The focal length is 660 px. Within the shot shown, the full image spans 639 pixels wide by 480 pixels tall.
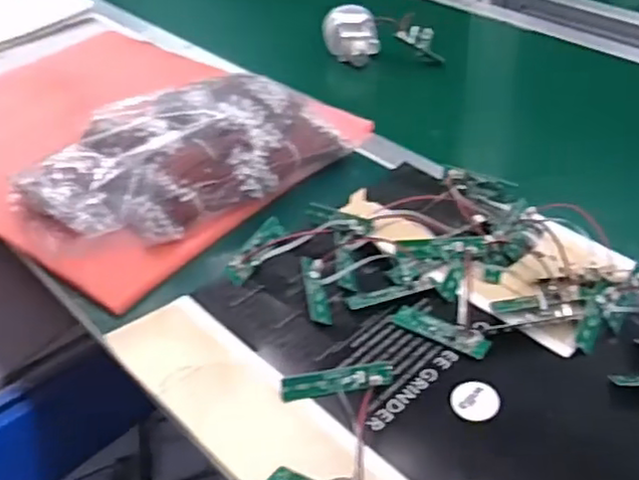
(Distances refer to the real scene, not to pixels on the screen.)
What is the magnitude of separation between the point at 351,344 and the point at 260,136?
25.2 cm

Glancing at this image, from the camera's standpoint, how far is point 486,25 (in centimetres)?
111.8

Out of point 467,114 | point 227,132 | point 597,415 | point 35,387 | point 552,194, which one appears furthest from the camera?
point 467,114

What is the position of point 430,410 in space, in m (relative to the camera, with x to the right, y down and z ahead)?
(0.085, 0.127, 0.485)

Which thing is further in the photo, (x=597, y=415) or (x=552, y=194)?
(x=552, y=194)

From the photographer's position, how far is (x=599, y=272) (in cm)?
55.7

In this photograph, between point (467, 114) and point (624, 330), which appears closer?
point (624, 330)

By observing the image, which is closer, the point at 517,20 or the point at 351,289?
the point at 351,289

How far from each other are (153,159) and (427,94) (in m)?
0.529

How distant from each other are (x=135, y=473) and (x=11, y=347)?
8.65 inches

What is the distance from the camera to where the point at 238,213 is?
678 mm

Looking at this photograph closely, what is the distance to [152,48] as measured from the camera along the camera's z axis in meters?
1.004

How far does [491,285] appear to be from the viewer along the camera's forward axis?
1.898 feet

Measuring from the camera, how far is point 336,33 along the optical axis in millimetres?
949

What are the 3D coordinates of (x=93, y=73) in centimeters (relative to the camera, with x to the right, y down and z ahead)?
(-30.2, -22.7, 94.9)

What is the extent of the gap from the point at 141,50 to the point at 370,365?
0.680 metres

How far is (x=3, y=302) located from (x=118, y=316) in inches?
13.63

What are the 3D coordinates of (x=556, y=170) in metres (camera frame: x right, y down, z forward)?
(0.365, -0.106, 0.971)

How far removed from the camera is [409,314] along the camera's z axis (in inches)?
21.85

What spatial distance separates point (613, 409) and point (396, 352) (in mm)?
174

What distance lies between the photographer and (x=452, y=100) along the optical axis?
1268mm

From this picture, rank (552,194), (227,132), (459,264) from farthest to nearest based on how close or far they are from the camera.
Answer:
(552,194)
(227,132)
(459,264)

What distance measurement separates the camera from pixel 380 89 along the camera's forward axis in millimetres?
1019
